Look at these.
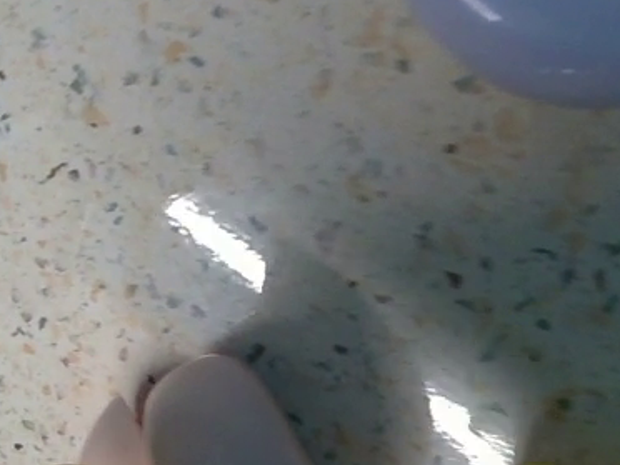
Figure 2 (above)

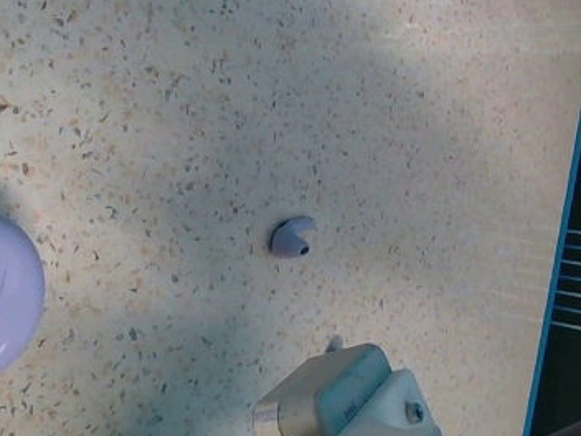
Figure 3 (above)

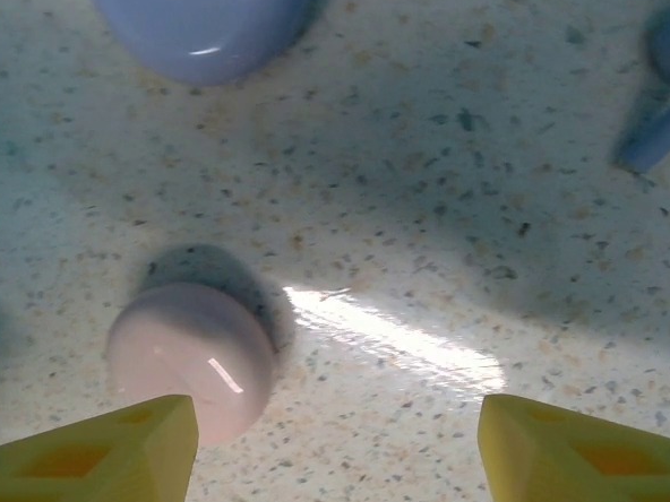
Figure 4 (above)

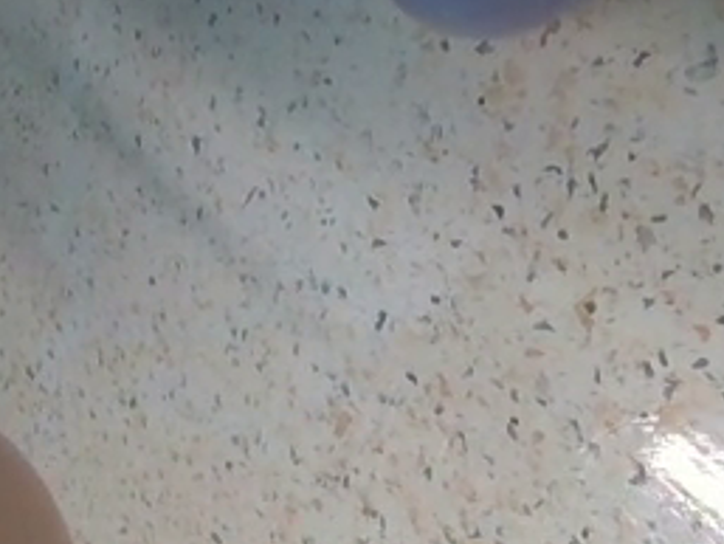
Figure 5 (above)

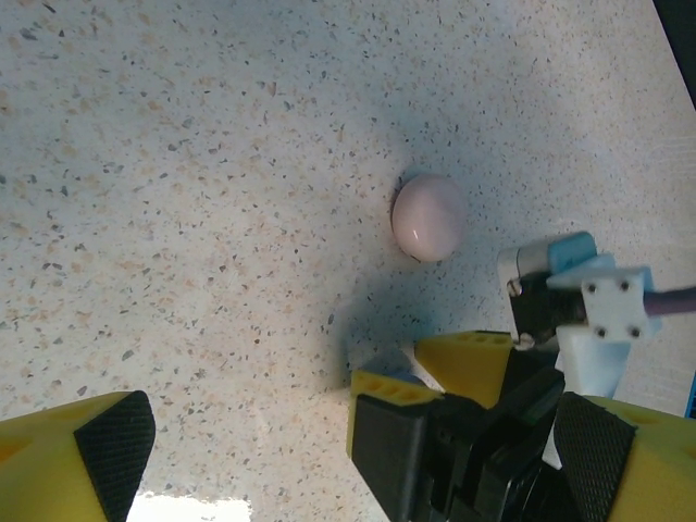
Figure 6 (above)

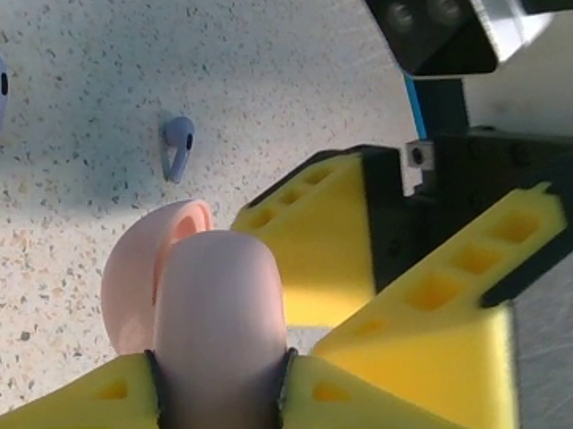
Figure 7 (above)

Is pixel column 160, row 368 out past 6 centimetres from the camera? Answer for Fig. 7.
yes

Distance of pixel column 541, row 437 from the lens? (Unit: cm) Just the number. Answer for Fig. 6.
15.3

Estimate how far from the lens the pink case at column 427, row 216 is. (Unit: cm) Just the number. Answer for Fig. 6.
22.5

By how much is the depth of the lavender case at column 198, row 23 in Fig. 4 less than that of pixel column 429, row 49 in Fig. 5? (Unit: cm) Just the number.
10.8

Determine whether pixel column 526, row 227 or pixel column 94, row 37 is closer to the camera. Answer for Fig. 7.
pixel column 526, row 227

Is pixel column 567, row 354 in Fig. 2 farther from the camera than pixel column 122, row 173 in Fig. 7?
no

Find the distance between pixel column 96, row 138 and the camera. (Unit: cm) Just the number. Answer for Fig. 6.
14.9

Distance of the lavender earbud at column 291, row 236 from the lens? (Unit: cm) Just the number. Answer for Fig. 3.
28.6

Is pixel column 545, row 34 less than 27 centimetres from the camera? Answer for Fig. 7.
yes

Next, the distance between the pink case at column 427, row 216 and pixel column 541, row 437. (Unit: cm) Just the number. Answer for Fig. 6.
11.7

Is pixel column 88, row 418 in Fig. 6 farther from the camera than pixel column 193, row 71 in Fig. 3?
no

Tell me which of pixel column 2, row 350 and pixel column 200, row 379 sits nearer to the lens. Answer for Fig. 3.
pixel column 2, row 350

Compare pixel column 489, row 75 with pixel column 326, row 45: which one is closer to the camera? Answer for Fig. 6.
pixel column 326, row 45

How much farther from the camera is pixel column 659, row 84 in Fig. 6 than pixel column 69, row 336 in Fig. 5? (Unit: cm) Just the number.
13.3

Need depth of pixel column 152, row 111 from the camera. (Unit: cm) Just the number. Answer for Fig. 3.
22.4

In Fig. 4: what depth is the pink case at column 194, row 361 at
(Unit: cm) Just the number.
11.4

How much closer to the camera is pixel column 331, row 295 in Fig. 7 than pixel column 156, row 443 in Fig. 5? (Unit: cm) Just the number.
8.1

